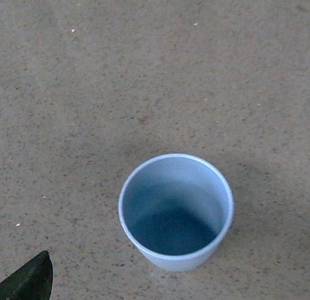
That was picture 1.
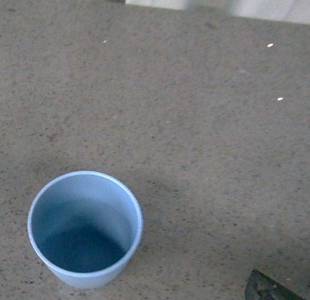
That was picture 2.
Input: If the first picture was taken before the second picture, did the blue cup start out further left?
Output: no
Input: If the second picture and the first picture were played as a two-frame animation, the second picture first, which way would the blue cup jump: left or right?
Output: right
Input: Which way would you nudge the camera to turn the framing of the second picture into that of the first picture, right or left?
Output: left
